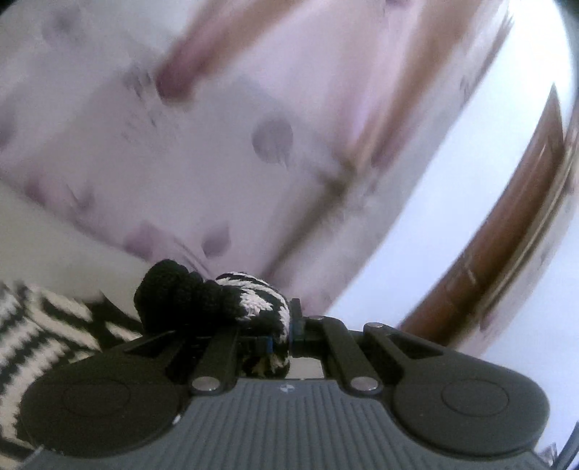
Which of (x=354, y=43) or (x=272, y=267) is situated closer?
(x=354, y=43)

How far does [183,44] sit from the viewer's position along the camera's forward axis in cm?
25.5

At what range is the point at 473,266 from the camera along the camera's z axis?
0.94 meters

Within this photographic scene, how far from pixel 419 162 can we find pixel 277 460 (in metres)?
0.61

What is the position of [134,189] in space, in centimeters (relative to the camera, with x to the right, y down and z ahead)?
(-26.0, -8.9, 39.4)

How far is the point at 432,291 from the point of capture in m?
0.92

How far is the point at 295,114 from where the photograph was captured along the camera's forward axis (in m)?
0.42

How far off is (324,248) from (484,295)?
42.96 inches

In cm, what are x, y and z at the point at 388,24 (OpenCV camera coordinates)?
(18.9, -41.1, 35.2)

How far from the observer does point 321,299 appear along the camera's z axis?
67.9cm

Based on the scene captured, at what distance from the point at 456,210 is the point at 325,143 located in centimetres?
53.8

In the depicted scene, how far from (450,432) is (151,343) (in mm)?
89

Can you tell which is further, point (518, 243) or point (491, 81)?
point (518, 243)

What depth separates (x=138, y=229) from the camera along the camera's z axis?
17.30 inches

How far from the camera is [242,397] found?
0.06 metres

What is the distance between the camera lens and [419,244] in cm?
74.3

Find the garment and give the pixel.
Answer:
(253, 300)

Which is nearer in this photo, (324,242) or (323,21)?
(323,21)
